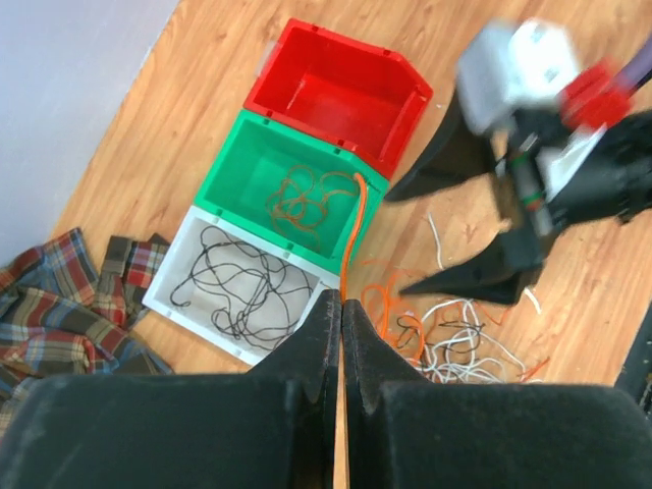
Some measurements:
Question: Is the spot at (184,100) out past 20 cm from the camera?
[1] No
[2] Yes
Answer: 2

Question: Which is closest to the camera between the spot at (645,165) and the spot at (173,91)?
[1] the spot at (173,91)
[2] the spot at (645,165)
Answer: 2

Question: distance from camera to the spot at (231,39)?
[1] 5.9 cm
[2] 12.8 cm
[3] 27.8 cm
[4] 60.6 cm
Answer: 4

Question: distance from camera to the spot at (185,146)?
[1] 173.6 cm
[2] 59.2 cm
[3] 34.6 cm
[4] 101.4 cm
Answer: 2

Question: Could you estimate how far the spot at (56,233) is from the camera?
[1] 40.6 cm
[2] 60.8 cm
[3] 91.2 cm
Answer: 2

